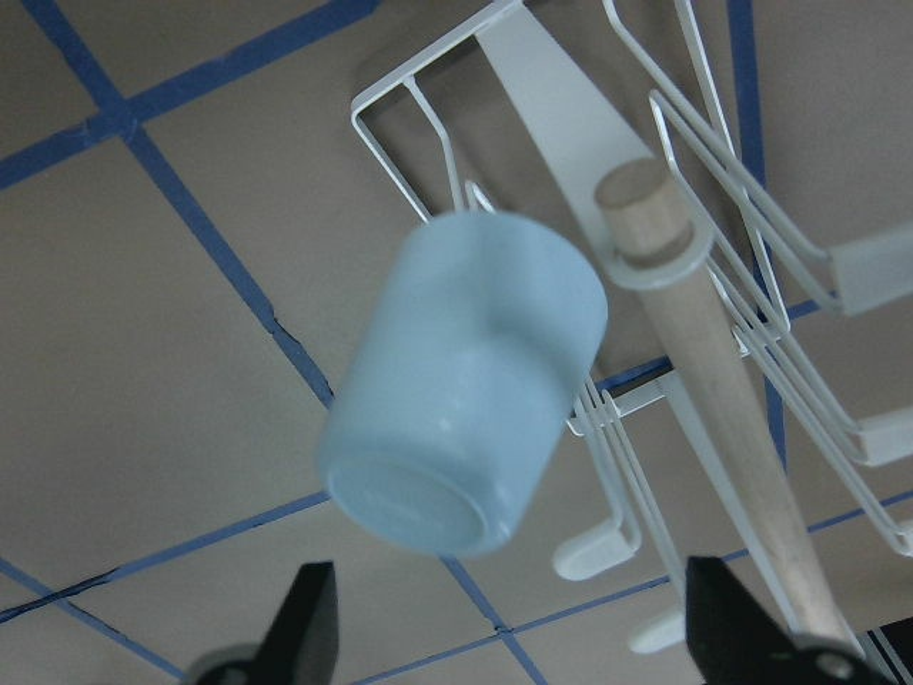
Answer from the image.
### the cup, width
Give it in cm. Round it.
approximately 5 cm

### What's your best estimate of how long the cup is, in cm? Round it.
approximately 8 cm

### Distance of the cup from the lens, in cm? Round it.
approximately 13 cm

